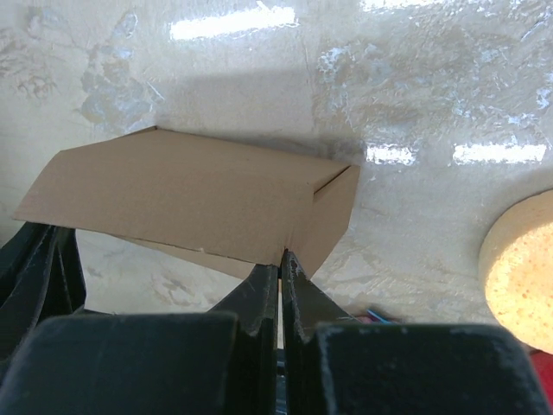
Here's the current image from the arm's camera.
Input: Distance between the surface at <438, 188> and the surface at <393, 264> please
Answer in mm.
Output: The distance is about 74 millimeters.
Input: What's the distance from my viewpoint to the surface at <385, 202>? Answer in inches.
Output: I'd say 10.1 inches.
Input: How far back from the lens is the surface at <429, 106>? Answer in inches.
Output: 8.5 inches, roughly.
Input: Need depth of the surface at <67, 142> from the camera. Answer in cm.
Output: 34.2 centimeters.
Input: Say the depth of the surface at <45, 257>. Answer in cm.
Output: I'd say 20.6 centimeters.
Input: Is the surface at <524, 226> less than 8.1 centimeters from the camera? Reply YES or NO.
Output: NO
